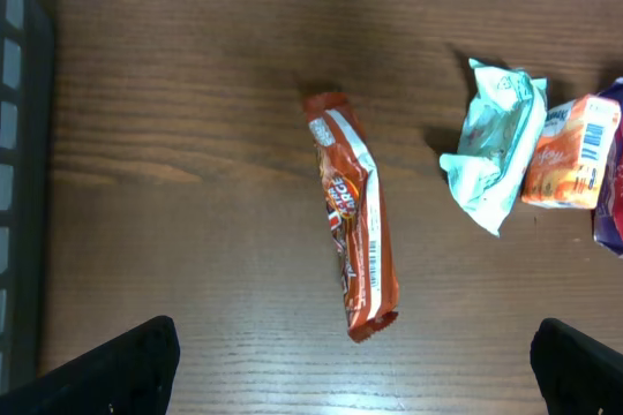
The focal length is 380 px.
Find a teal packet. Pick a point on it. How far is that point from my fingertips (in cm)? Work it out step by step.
Where the fingertips would meet: at (348, 340), depth ~ 9.5 cm
Teal packet: at (507, 111), depth ~ 25.8 cm
Forward = object depth - fingertip depth = 25.8 - 9.5 = 16.3 cm
Right of the fingertips ~ 10.8 cm
Down from the fingertips ~ -10.1 cm
Total distance = sqrt(forward**2 + right**2 + down**2) = sqrt(16.3**2 + 10.8**2 + (-10.1)**2) = 22.0 cm
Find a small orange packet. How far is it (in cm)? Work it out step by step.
Position in the image: (563, 179)
Edge pixels: (556, 207), (587, 95)
Size in the image = sqrt((587 - 556)**2 + (207 - 95)**2) = 116 px
Physical size ~ 7.7 cm
Depth = focal length * physical size / size in the image = 380 * 7.7 / 116 = 25.2 cm
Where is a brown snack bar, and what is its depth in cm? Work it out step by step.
Position in the image: (347, 171)
Edge pixels: (331, 93), (378, 330)
Size in the image = sqrt((378 - 331)**2 + (330 - 93)**2) = 242 px
Physical size ~ 16.7 cm
Depth = focal length * physical size / size in the image = 380 * 16.7 / 242 = 26.2 cm
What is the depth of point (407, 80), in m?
0.290
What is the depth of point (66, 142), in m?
0.265
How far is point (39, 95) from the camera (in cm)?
24.7
